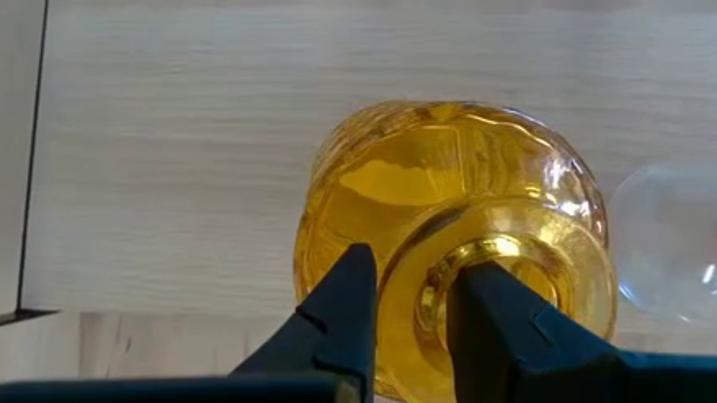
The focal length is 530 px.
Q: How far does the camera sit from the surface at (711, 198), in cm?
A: Its depth is about 20.5 cm.
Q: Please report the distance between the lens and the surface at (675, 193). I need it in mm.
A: About 206 mm.
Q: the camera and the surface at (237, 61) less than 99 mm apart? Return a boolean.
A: false
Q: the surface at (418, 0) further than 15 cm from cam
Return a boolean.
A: true
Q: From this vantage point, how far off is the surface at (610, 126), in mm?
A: Estimated at 207 mm.
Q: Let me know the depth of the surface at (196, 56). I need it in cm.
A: That's 21.4 cm.
